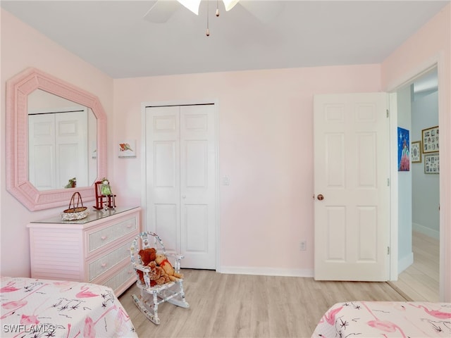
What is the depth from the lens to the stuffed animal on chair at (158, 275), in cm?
198.5
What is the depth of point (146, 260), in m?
2.141
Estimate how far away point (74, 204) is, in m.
1.961
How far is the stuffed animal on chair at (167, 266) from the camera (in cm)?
207.6
